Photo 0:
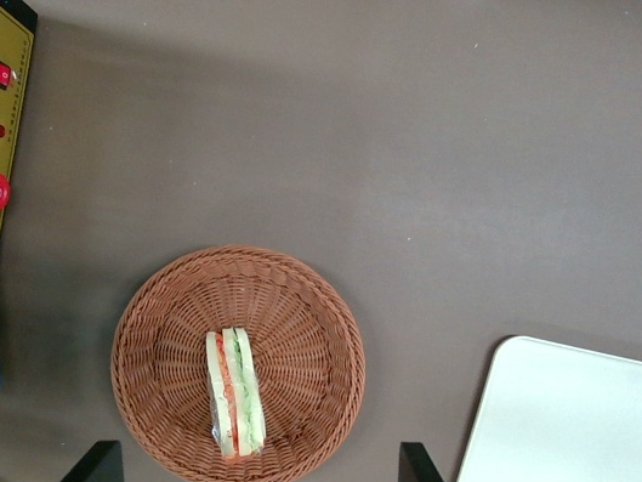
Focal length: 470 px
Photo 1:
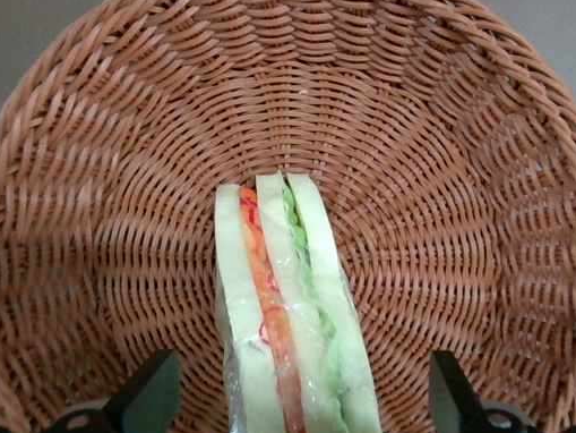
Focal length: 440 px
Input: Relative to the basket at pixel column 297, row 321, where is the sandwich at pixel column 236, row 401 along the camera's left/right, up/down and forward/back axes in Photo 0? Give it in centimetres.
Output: 7 cm left, 8 cm down and 6 cm back.
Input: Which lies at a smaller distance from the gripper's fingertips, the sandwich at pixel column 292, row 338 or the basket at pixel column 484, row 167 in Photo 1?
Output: The sandwich.
